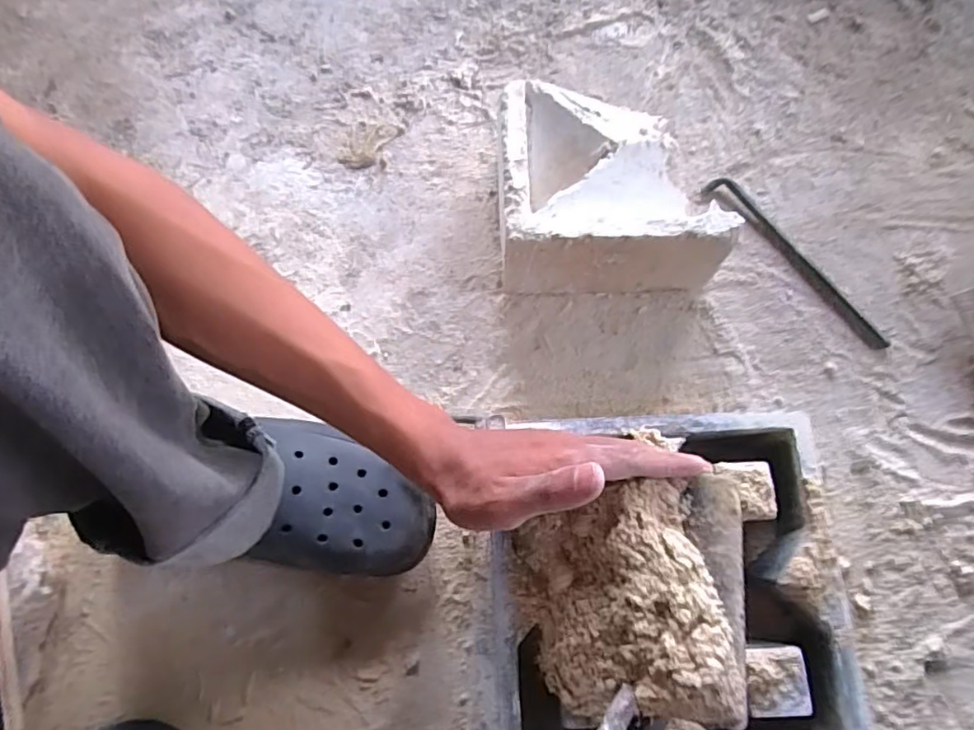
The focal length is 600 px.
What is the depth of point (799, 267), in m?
0.591
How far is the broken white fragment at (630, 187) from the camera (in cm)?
56.8
